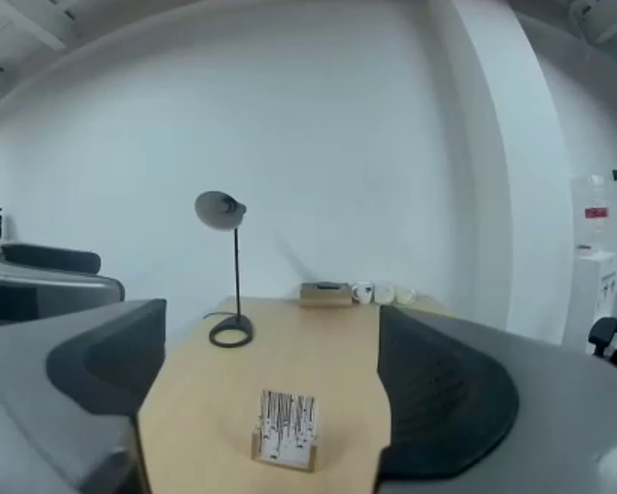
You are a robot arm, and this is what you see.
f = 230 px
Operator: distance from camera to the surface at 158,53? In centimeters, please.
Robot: 95.8 cm
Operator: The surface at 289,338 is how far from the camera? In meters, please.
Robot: 0.751 m
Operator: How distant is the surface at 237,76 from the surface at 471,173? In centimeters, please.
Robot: 139.0 cm
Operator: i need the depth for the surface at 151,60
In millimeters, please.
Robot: 964 mm
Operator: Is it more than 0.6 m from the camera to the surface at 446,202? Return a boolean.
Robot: True
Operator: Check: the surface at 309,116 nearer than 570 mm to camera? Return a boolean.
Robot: False
